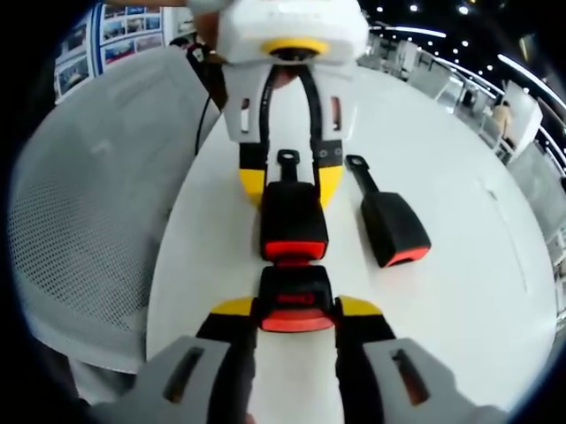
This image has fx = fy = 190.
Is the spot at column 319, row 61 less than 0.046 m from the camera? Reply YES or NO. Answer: NO
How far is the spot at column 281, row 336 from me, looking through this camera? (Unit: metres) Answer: 0.113 m
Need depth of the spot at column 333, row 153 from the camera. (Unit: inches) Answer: 5.4 in
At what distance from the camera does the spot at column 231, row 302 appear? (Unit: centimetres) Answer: 9.2 cm
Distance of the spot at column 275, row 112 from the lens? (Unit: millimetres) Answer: 318 mm
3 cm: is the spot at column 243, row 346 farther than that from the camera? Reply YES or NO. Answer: YES
